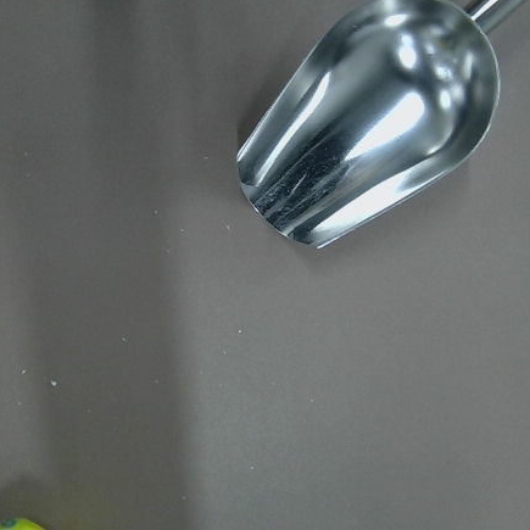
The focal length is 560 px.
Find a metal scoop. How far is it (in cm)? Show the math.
Pixel: (391, 100)
Edge pixels: (344, 18), (485, 131)
Size in pixels = sqrt((485 - 344)^2 + (131 - 18)^2) = 181 px
Actual size: about 9.5 cm
Depth = focal length * actual size / size in pixels = 560 * 9.5 / 181 = 29.4 cm
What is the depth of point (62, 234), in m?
0.336
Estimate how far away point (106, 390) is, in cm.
34.5
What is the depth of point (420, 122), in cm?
30.3
